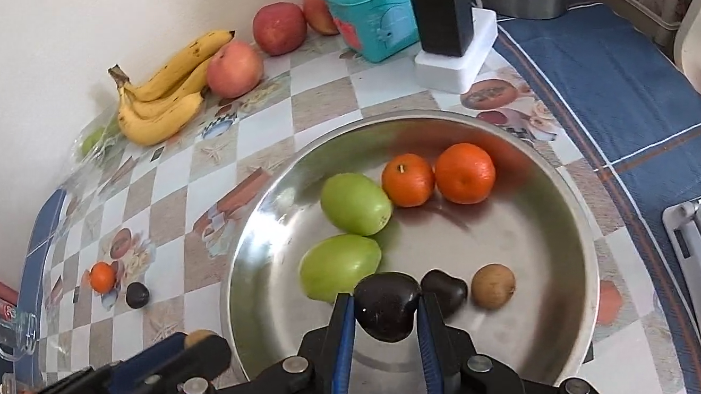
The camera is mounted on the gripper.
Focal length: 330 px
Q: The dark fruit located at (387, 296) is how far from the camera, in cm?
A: 11.6
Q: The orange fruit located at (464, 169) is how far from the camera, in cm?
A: 19.4
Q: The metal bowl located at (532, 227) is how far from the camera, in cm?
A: 19.2
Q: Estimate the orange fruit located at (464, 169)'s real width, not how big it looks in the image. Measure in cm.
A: 3.8
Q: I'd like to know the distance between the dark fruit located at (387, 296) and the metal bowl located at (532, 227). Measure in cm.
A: 12.2
